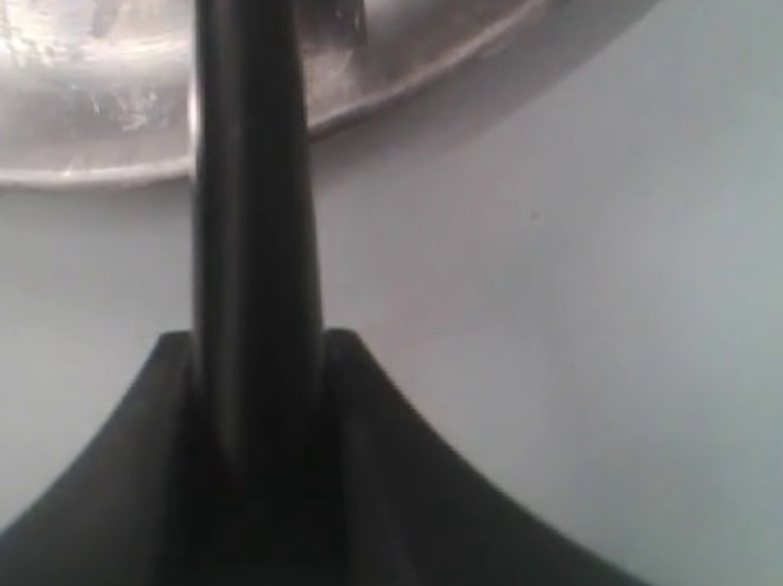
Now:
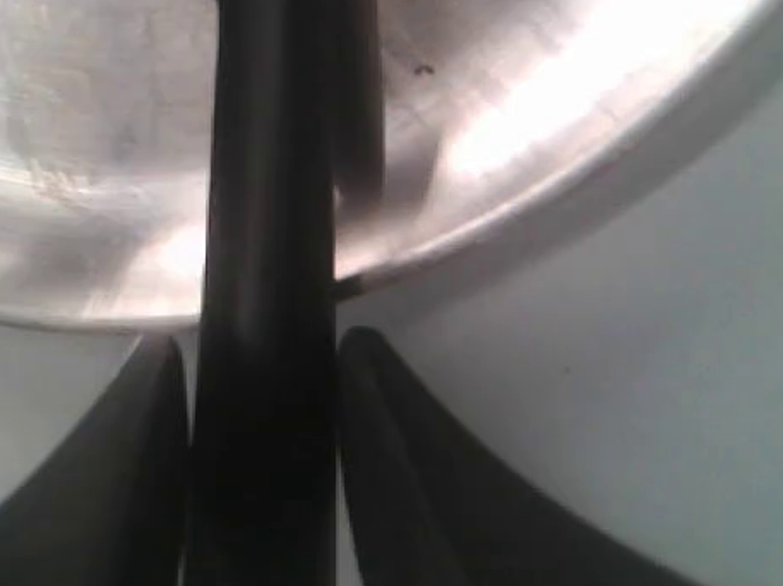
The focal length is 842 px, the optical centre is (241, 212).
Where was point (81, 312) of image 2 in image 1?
[60, 173]
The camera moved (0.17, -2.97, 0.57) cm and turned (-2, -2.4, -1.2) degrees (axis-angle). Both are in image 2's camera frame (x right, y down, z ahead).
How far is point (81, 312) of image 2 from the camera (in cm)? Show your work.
In image 1: (60, 173)
Lens distortion: small
With the camera's turn undone = (60, 173) rotated by (2, 2.4, 1.2) degrees = (97, 141)
Parallax in y = 141 - 312 = -171 px
Pixels from centre = 141 - 212 = -71 px
Depth = (focal length * move down - pixels from centre * move ahead) / parallax = (842 * (-2.97) - (-71) * 0.57) / (-171) = (-2500.74 - (-40.47)) / (-171) = -2460.27 / (-171) = 14.4 cm
